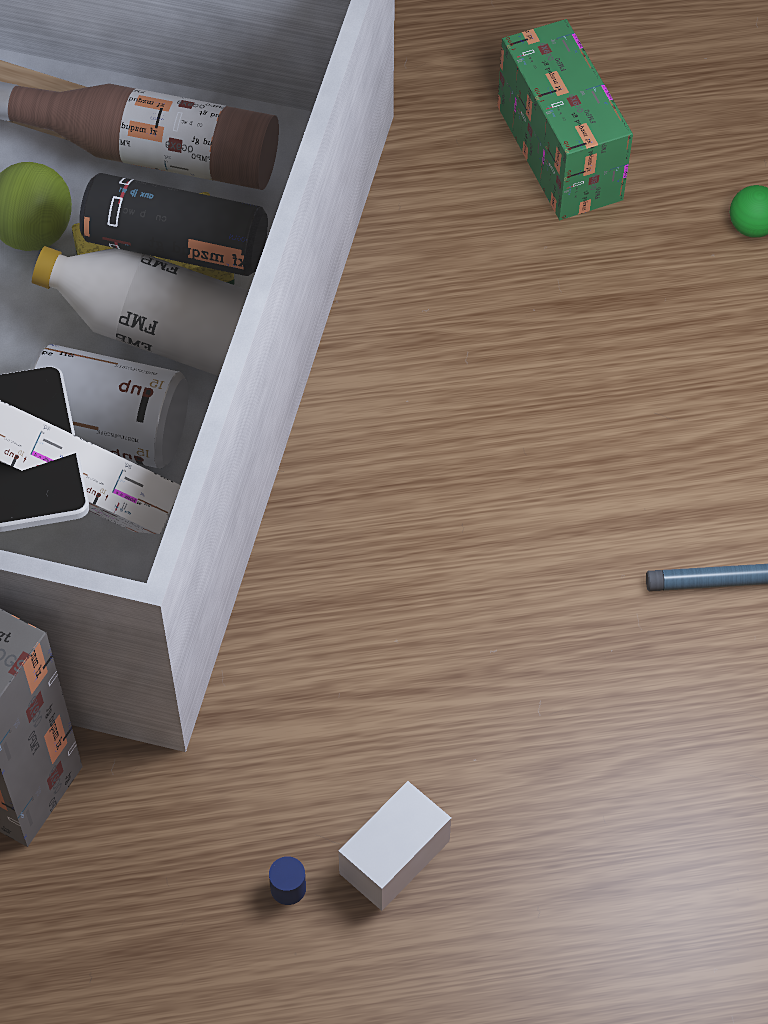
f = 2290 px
Can you tell me whether the cylinder seen at (287, 880) or the bottle seen at (153, 130) is closer to the camera?
The cylinder.
Please report the distance between the lens and pixel (407, 89).
Approximately 1.93 meters.
Can you tell if pixel (180, 607) is more than 2 meters away from the camera? Return a boolean.
False
Going by depth from the camera, is the block seen at (394, 845) the nearer one relative to the ball seen at (750, 211)? Return a boolean.
True
What's the camera depth reading for pixel (339, 89)?
Approximately 1.65 meters.
checking depth order, pixel (325, 417) or pixel (301, 1009) nearer the camera?
Pixel (301, 1009).
What's the depth of pixel (209, 230) in this frame?
Approximately 1.69 meters.
camera to pixel (509, 785) distance pls
Approximately 1.61 meters.
